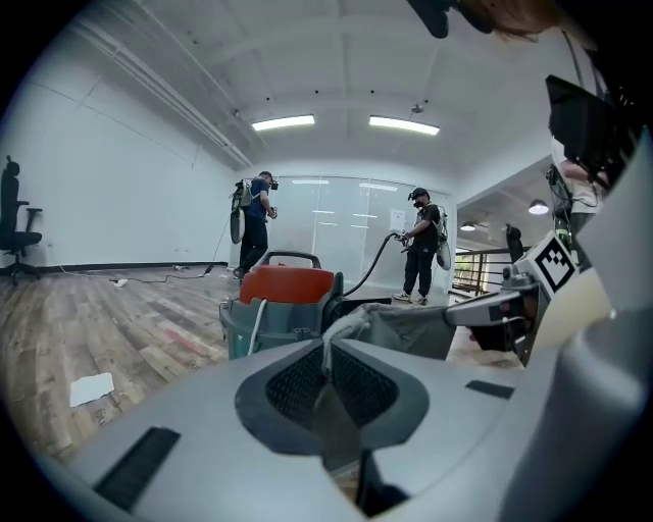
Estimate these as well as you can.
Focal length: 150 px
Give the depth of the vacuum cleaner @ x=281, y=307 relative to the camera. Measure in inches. I'd estimate 10.2 inches.
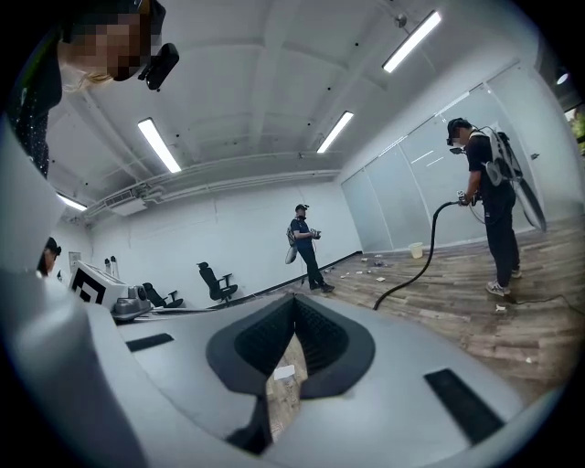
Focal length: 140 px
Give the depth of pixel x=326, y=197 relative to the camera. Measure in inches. I'd estimate 178.3 inches.
